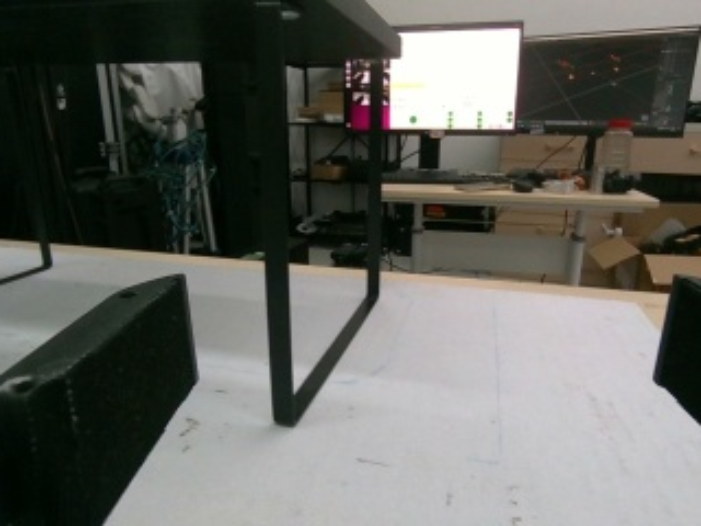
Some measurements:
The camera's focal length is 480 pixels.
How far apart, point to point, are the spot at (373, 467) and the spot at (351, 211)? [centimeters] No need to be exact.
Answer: About 327 cm apart.
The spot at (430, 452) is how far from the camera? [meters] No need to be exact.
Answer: About 0.23 m from the camera.
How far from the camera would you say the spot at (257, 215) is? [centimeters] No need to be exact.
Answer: The depth is 261 cm.
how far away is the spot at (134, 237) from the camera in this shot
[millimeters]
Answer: Close to 2083 mm.
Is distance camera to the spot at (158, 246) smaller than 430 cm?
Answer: Yes
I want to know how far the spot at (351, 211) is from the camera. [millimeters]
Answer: 3458 mm or so.
